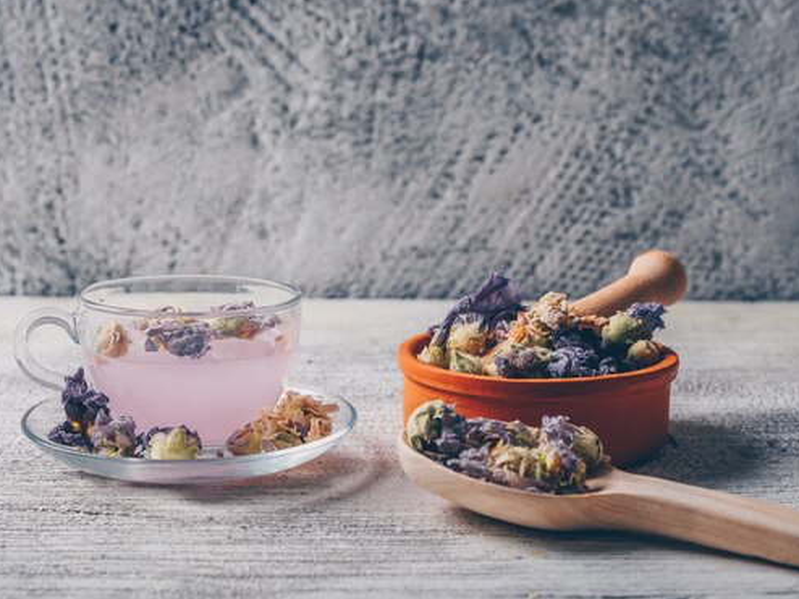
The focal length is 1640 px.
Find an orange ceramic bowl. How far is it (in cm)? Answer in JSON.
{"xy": [576, 399], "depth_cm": 68.7}
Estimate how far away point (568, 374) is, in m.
0.70
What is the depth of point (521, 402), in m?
0.69
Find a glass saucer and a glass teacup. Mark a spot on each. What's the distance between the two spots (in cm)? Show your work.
Glass saucer: pixel (193, 467), depth ~ 66.2 cm
Glass teacup: pixel (177, 347), depth ~ 69.9 cm
Difference across the image ~ 4.8 cm
Depth difference = 69.9 - 66.2 = 3.7 cm
Distance = sqrt(difference across the image**2 + depth difference**2) = sqrt(4.8**2 + 3.7**2) = 6.1 cm
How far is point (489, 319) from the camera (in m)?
0.74
